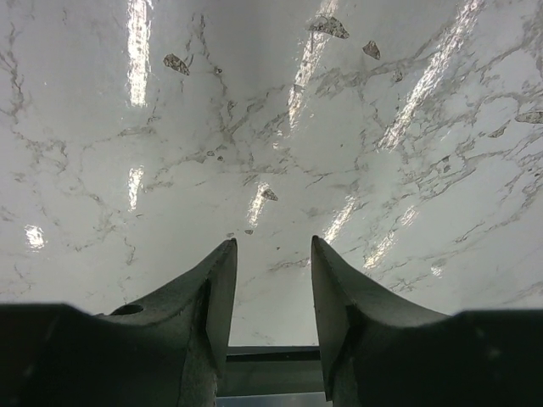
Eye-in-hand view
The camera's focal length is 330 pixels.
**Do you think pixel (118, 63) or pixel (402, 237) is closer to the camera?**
pixel (118, 63)

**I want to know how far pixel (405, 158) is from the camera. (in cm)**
18.2

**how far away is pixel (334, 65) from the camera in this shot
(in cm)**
14.0

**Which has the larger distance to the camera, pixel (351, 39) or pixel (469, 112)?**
pixel (469, 112)

